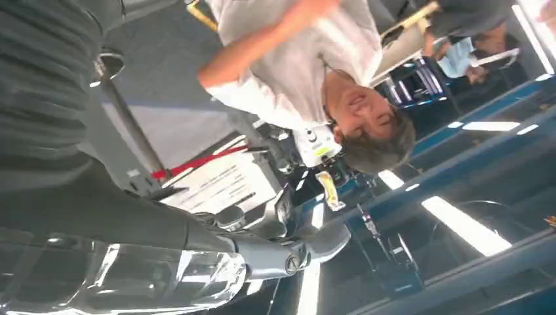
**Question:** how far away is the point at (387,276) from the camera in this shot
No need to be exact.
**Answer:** 195 centimeters

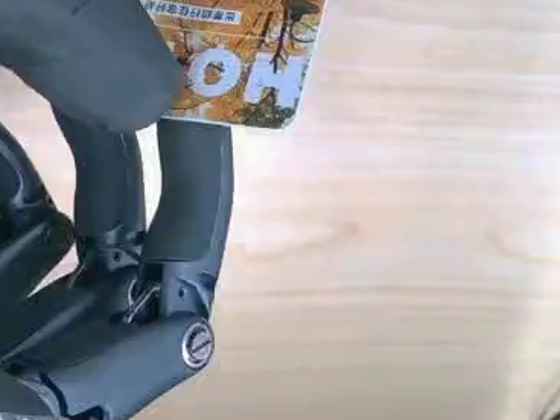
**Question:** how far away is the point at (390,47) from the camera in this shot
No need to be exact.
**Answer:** 27 centimeters

